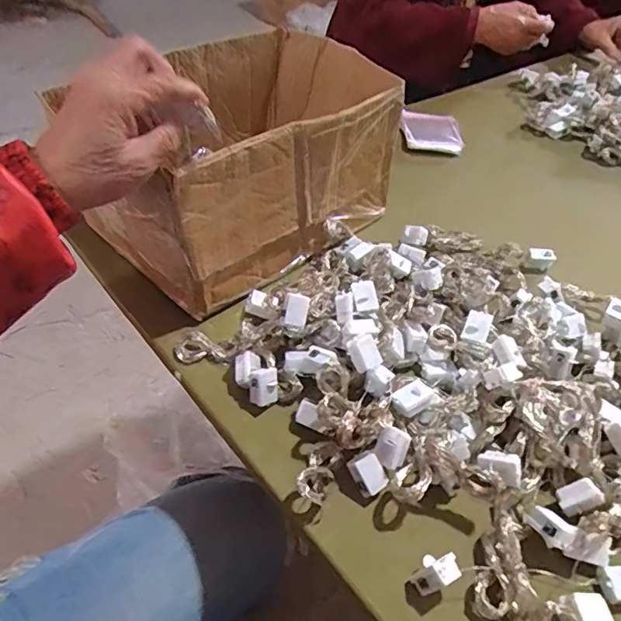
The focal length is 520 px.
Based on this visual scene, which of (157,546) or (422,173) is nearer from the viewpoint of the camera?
(157,546)

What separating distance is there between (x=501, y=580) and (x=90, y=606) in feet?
0.970

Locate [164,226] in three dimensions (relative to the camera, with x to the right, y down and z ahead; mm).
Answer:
(-117, -67, 413)

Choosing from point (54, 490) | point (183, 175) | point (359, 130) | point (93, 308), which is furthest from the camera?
point (93, 308)

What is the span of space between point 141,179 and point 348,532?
0.269 metres

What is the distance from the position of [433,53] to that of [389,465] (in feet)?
3.270

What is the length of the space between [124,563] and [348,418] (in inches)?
8.69

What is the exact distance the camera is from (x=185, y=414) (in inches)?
42.20

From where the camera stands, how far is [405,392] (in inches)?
15.24

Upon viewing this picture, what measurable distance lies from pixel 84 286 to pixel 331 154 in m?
0.964

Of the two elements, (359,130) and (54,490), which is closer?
(359,130)

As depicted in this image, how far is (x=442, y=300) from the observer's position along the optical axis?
49.0 cm

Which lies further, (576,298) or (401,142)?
(401,142)

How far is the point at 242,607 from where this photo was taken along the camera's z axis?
1.622 feet

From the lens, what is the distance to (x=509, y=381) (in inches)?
14.96

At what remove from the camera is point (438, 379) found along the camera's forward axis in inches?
16.46

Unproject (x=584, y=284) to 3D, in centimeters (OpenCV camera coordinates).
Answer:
(27.8, -2.6, 52.6)

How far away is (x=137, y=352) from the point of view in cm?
122.9

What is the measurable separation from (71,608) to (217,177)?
0.344 meters

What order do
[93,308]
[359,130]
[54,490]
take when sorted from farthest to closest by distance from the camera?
[93,308], [54,490], [359,130]

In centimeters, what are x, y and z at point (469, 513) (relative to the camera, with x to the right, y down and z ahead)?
(11.0, 14.1, 35.8)

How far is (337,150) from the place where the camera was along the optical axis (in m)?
0.482

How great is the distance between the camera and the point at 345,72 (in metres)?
0.632
